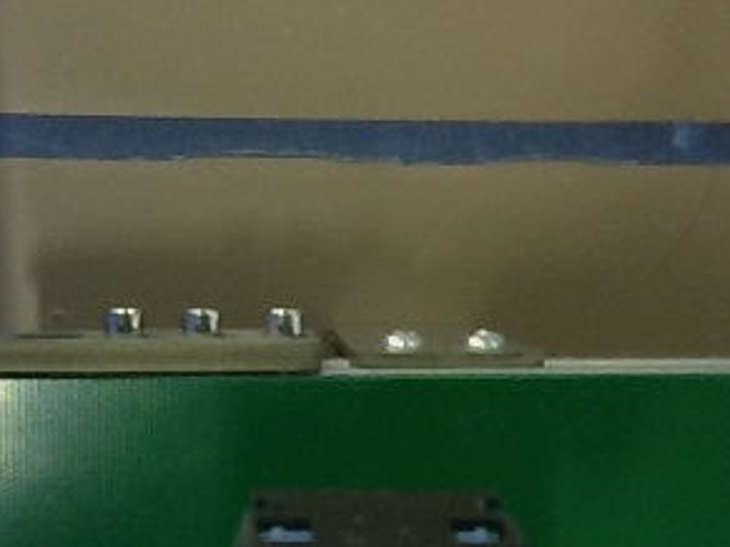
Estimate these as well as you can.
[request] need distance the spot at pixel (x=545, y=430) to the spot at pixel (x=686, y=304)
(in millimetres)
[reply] approximately 88 millimetres
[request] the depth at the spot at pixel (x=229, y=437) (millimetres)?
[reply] approximately 199 millimetres
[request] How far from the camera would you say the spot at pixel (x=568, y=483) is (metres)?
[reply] approximately 0.204 metres
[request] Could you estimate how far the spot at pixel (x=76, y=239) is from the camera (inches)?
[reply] approximately 10.4 inches
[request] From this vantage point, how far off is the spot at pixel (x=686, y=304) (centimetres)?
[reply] approximately 27.7 centimetres
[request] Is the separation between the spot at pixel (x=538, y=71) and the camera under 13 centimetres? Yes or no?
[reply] no
